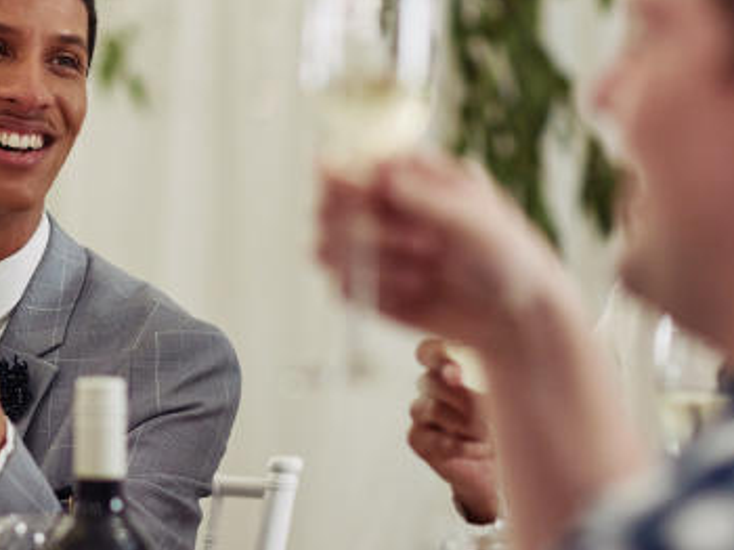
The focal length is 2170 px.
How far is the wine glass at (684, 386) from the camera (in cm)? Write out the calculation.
Opposite edges: (660, 318), (679, 451)
Real size ≈ 12.4 cm
Size in pixels = √((679 - 660)² + (451 - 318)²) = 134 px
Distance from the camera = focal length · real size / size in pixels = 2170 · 12.4 / 134 = 200.8 cm
